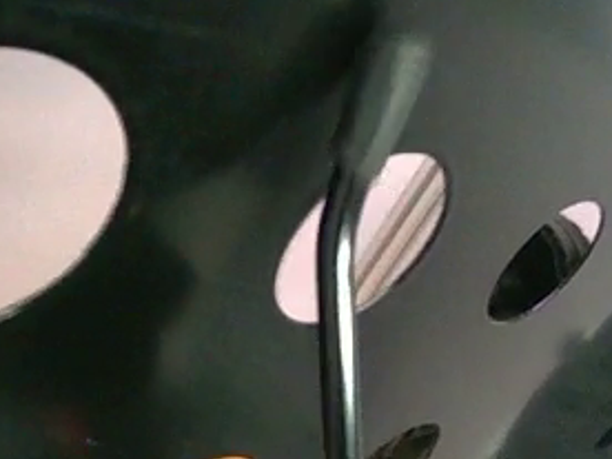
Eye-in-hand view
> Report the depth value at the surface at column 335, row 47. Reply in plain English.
About 7.1 cm from the camera.
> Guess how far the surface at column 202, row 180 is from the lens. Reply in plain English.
Roughly 7.1 cm.
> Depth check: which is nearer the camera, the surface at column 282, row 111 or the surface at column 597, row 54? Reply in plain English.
It looks like the surface at column 282, row 111 is nearer.
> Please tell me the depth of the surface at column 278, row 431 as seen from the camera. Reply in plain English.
10.3 cm, roughly.
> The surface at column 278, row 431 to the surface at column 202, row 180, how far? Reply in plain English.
About 4.2 cm apart.
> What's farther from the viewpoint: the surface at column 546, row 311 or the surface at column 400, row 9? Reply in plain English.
The surface at column 546, row 311, I'd say.
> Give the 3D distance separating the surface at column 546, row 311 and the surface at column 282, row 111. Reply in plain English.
About 7.6 cm.
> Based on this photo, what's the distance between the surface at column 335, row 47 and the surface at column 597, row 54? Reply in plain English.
~4.2 cm
